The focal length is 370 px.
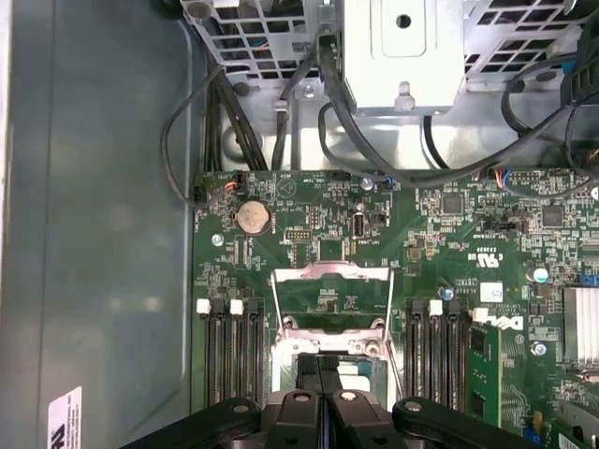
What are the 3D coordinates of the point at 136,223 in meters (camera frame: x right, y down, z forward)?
(-0.076, -0.003, 0.175)

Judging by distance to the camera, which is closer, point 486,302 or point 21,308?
point 21,308

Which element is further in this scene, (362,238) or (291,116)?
(291,116)

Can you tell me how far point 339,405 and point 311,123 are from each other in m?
0.19

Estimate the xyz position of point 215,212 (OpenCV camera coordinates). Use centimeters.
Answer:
(-5.3, -1.0, 24.0)

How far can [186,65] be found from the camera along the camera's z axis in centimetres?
23.3

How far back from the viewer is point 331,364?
15.1cm

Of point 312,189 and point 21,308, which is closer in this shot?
point 21,308

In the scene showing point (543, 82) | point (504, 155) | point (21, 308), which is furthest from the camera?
point (543, 82)

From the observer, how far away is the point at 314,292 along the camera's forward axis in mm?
231

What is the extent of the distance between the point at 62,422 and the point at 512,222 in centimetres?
24.2

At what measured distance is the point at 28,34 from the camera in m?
0.11

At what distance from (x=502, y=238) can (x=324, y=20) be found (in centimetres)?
16.0

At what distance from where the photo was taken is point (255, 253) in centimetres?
23.6

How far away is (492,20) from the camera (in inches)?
7.02

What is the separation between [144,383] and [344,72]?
174 millimetres

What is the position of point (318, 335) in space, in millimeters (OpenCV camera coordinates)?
(13, 64, 222)

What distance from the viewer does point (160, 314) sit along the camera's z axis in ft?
0.66

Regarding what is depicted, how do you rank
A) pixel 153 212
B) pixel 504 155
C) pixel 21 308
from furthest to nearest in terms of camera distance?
pixel 504 155
pixel 153 212
pixel 21 308

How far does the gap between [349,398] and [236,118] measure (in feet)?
0.64

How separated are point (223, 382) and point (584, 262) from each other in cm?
23.0

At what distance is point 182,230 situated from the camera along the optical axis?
0.23m

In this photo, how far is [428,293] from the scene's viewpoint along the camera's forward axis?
8.84 inches
